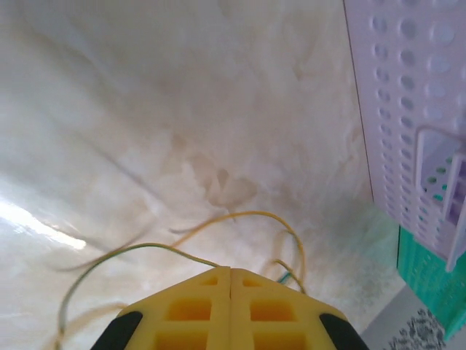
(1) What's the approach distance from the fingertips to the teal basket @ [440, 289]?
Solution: ~185 millimeters
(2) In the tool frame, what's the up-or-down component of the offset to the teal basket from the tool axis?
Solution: 205 millimeters down
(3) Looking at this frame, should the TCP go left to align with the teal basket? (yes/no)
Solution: No
